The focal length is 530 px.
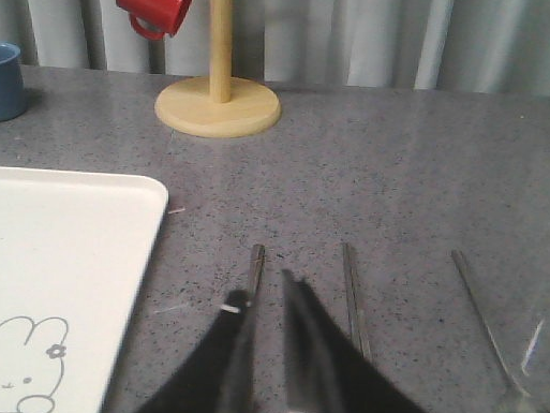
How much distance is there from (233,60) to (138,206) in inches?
13.81

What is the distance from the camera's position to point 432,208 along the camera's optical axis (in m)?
0.487

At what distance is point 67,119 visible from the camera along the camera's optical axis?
579 millimetres

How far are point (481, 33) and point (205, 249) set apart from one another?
1.677 ft

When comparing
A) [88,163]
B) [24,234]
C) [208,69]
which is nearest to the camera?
[24,234]

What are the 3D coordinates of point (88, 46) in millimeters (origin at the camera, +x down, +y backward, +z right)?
(-220, -717, -258)

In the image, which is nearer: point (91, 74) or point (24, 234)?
point (24, 234)

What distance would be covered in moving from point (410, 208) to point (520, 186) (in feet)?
0.416

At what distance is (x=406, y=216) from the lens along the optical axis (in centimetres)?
47.3

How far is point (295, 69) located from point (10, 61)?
0.350 metres

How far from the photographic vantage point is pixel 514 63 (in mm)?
718

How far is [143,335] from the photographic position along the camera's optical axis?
13.67 inches

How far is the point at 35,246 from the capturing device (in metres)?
0.406

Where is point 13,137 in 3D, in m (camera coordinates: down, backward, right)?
(-0.071, -0.539, -0.270)

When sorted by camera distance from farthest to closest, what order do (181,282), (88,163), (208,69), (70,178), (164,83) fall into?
(208,69) → (164,83) → (88,163) → (70,178) → (181,282)

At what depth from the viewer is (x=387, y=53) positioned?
0.702m

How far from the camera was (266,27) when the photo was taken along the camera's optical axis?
0.673 metres

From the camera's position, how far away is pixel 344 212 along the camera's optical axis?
472 mm

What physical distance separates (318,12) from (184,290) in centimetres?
44.8

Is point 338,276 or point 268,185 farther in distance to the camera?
point 268,185

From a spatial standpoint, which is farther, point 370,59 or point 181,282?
point 370,59

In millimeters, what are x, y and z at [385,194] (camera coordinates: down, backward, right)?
(-11, -500, 104)

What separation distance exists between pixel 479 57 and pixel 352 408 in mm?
738
